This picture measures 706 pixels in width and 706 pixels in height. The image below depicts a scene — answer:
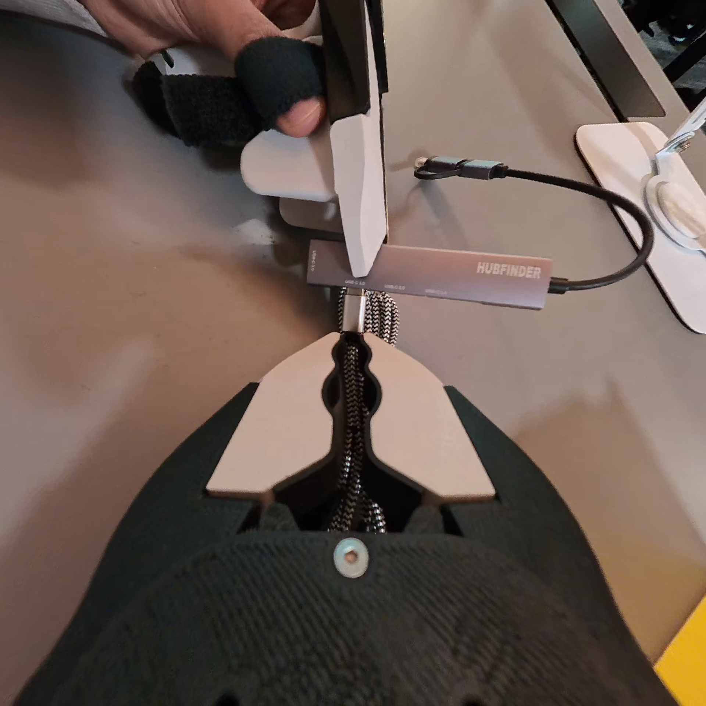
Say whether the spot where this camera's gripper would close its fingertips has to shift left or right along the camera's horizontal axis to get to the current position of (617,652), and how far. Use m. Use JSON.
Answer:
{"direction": "right", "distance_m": 0.039}

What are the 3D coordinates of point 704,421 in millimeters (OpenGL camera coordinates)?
(274, -54, -231)

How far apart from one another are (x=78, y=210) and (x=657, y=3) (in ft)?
6.97

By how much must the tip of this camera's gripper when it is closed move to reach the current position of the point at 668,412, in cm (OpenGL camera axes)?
(23.7, -5.2, -7.7)

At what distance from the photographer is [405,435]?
0.08 meters

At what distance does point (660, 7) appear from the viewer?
3.835ft

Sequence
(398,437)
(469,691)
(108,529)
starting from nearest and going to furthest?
(469,691) < (398,437) < (108,529)

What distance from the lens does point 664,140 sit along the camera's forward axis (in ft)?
1.10

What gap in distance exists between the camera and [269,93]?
0.11m

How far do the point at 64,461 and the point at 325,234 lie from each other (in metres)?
0.16

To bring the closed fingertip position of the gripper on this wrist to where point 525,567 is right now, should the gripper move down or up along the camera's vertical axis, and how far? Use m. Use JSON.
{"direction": "down", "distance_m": 0.045}

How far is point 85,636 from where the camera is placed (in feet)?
0.14

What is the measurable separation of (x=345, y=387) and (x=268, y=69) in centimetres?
12.9

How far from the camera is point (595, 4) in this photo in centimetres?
39.5

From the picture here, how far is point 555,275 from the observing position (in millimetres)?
227

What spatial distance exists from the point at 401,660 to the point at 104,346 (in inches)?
5.89

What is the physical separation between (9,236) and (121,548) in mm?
154

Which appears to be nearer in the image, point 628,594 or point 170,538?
point 170,538

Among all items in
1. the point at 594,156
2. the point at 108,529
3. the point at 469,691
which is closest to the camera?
the point at 469,691

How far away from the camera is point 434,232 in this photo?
0.20 m

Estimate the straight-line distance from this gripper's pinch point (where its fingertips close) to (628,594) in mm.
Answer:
217

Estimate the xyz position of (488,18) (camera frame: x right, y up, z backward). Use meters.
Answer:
(0.138, 0.340, -0.301)

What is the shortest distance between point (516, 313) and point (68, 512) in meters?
0.25

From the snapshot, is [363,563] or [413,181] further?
[413,181]

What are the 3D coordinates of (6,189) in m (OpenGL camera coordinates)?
(-0.154, 0.073, -0.132)

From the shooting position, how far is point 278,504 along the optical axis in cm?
6.2
